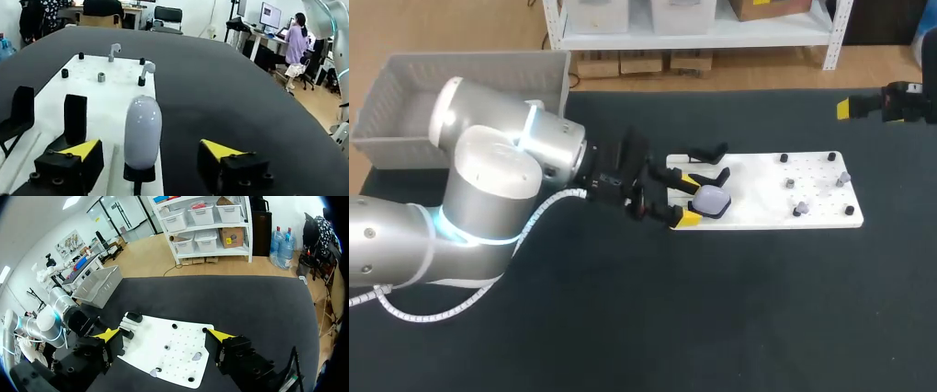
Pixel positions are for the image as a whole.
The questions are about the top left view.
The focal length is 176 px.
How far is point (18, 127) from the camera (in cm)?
12.1
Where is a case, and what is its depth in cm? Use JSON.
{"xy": [143, 130], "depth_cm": 9.9}
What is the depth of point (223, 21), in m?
2.737
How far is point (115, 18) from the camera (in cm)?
156.8
